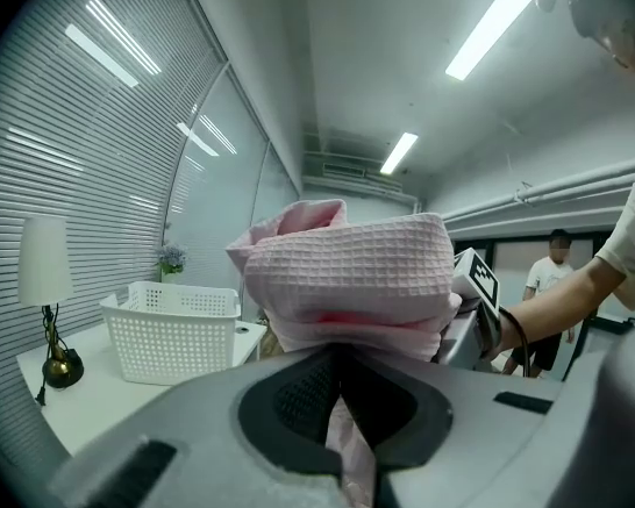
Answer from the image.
What's the camera depth reading for the pink cloth @ [348, 276], in cm? No need to be exact. Just the number. If it isn't there, say NOT_FOUND.
9
Compare the depth of the spot at [301, 158] and the spot at [398, 230]; which is closer to the camera?
spot at [398, 230]
How far back is the spot at [464, 235] relative to the spot at [347, 321], as seen by the camera, in cm? No need to be exact. Just the number.
233
